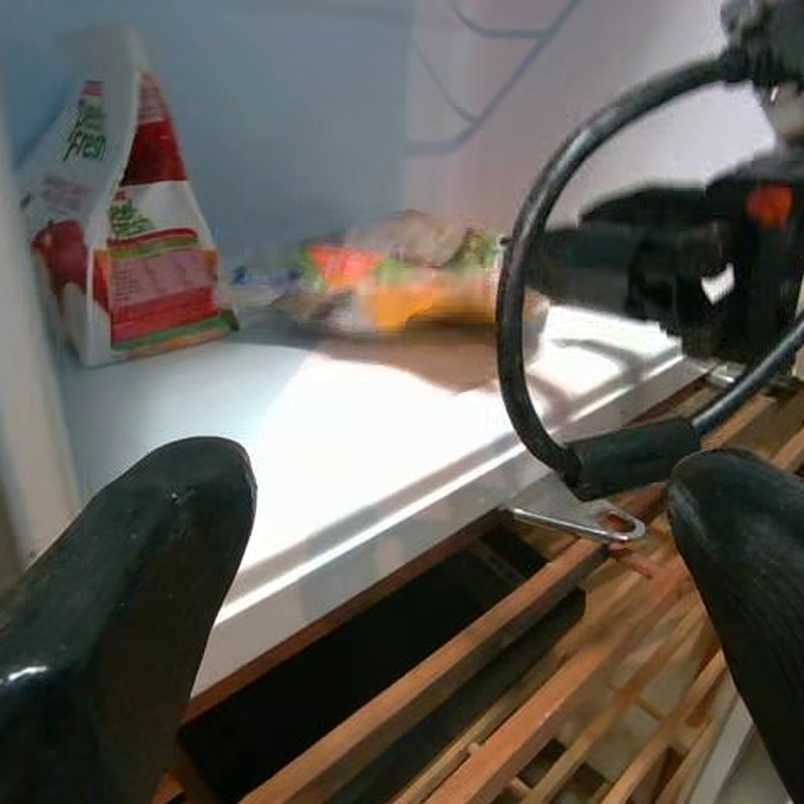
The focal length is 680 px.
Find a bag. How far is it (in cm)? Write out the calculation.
Pixel: (121, 238)
Opposite edges: (76, 92), (154, 350)
Span in pixels = √((154 − 76)² + (350 − 92)²) = 270 px
True span ≈ 10.5 cm
Distance = focal length × true span ÷ span in pixels = 680 × 10.5 ÷ 270 = 26.4 cm
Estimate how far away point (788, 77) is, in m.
0.149
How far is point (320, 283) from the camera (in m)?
0.277
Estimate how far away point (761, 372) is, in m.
0.162
